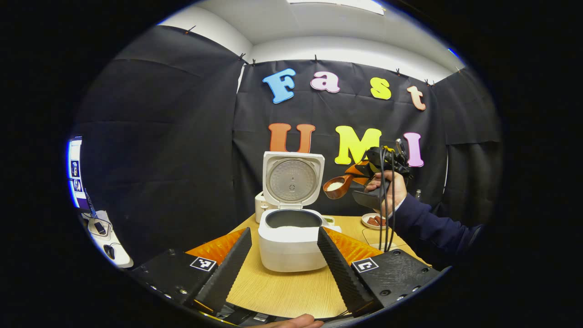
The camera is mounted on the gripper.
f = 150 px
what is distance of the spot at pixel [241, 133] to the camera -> 94.7cm.
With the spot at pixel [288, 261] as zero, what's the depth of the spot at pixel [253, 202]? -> 67.0cm.
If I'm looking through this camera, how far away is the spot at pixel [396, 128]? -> 79.8cm.
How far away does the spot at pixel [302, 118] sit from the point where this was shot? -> 95.0cm.
